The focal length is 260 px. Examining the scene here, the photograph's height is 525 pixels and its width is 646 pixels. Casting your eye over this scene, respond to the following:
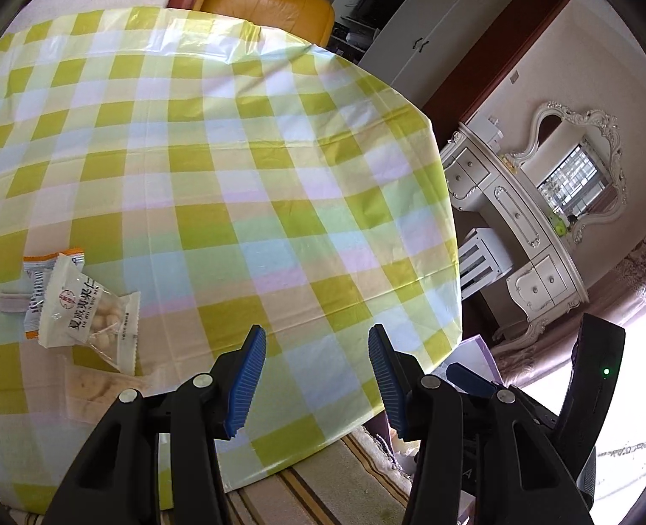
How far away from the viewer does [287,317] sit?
0.227 m

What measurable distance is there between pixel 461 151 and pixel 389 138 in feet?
3.833

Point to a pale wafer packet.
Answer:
[96,386]

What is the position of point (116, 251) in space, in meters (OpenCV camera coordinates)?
(-0.177, -0.010, 0.174)

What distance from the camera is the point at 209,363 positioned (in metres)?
0.171

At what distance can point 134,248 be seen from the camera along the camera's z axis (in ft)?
0.606

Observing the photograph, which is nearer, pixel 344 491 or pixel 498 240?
pixel 344 491

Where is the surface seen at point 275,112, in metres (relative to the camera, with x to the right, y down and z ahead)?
(-0.076, -0.245, 0.372)

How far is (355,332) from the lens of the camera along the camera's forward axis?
25.4cm

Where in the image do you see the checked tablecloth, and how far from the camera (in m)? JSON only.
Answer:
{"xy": [231, 188], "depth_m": 0.281}

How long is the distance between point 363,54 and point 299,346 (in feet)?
8.467

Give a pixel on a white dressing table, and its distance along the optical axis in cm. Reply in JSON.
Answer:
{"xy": [524, 222], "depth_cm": 102.2}

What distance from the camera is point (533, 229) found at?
0.989m

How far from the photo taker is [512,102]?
3.671ft

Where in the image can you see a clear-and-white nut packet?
[90, 313]

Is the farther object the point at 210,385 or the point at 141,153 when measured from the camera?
the point at 141,153

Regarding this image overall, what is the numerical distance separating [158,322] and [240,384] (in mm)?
130

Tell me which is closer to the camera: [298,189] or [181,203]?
[181,203]

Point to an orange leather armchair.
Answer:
(270, 6)

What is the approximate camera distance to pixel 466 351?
437mm

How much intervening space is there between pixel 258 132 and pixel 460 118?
1.401m

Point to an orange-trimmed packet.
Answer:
[40,282]

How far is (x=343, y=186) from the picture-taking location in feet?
1.216
